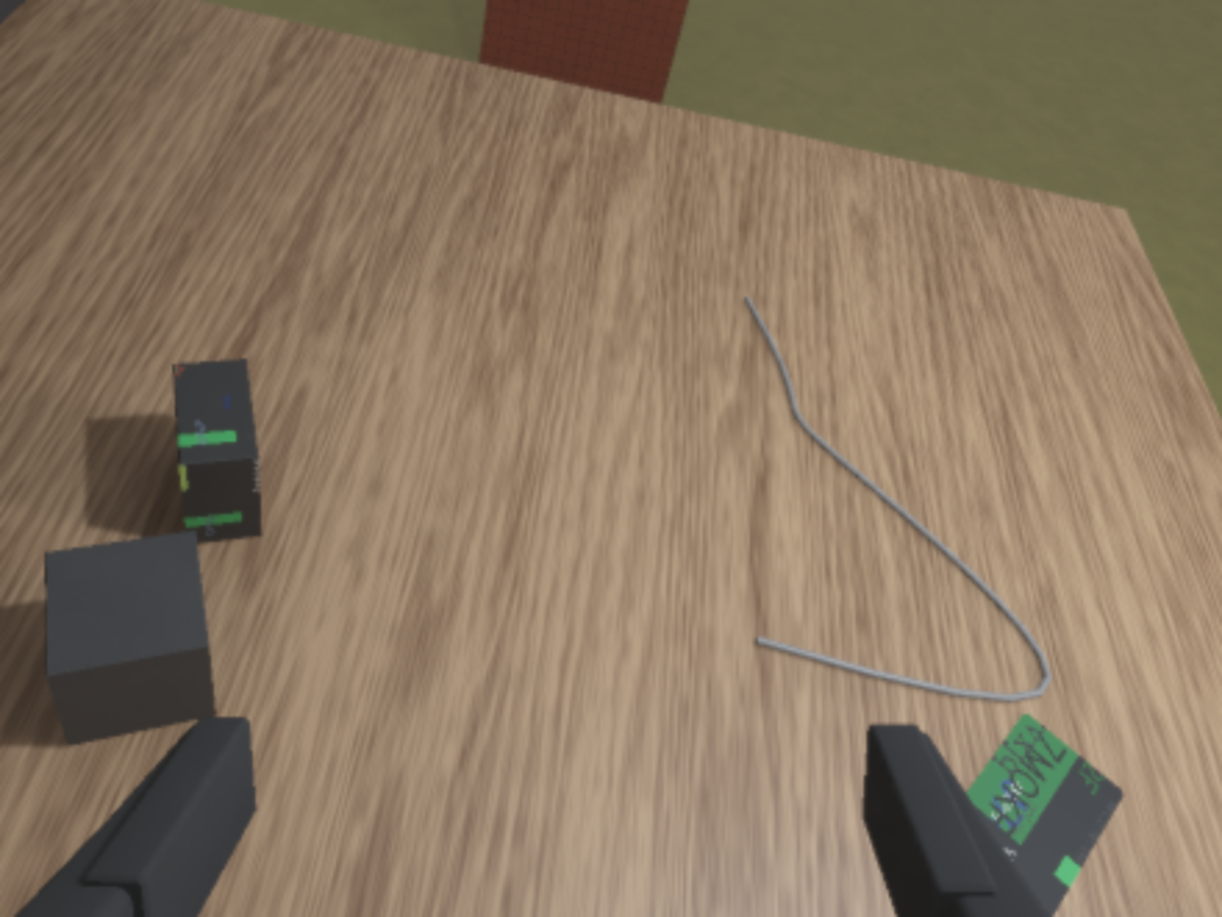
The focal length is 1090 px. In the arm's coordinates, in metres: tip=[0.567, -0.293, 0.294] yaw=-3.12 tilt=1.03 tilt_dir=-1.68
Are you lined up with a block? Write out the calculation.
Block: pixel (126, 637)
Spot straight below the gripper: below the picture
Gap right in the picture ≈ -0.131 m
Gap up in the picture ≈ 0.140 m
Picture right, in the arm's axes = (cos(yaw), sin(yaw)) = (cos(-3.12), sin(-3.12)) = (-1.000, -0.022)
Picture up, in the arm's axes = (-sin(yaw), cos(yaw)) = (0.022, -1.000)
Move = gap right * picture right + gap up * picture up = -0.131 * (-1.000, -0.022) + 0.140 * (0.022, -1.000) = (0.134, -0.137) m
Target = tip + move = (0.567, -0.293) + (0.134, -0.137) = (0.701, -0.430) m
Length of the move = sqrt(0.134^2 + (-0.137)^2) = 0.192 m
Lined up (within 0.02 m)? 0.192 >= 0.02, so no
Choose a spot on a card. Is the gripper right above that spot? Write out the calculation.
Card: pixel (1042, 807)
Spot straight below the gripper: below the picture
Gap right in the picture ≈ 0.260 m
Gap up in the picture ≈ 0.138 m
Picture right, in the arm's axes = (cos(yaw), sin(yaw)) = (cos(-3.12), sin(-3.12)) = (-1.000, -0.022)
Picture up, in the arm's axes = (-sin(yaw), cos(yaw)) = (0.022, -1.000)
Move = gap right * picture right + gap up * picture up = 0.260 * (-1.000, -0.022) + 0.138 * (0.022, -1.000) = (-0.257, -0.144) m
Target = tip + move = (0.567, -0.293) + (-0.257, -0.144) = (0.310, -0.437) m
Length of the move = sqrt((-0.257)^2 + (-0.144)^2) = 0.295 m
Lined up (within 0.02 m)? 0.295 >= 0.02, so no
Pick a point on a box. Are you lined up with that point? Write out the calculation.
Box: pixel (218, 451)
Spot straight below the gripper: below the picture
Gap right in the picture ≈ -0.121 m
Gap up in the picture ≈ 0.230 m
Picture right, in the arm's axes = (cos(yaw), sin(yaw)) = (cos(-3.12), sin(-3.12)) = (-1.000, -0.022)
Picture up, in the arm's axes = (-sin(yaw), cos(yaw)) = (0.022, -1.000)
Move = gap right * picture right + gap up * picture up = -0.121 * (-1.000, -0.022) + 0.230 * (0.022, -1.000) = (0.126, -0.227) m
Target = tip + move = (0.567, -0.293) + (0.126, -0.227) = (0.693, -0.520) m
Length of the move = sqrt(0.126^2 + (-0.227)^2) = 0.260 m
Lined up (within 0.02 m)? 0.260 >= 0.02, so no
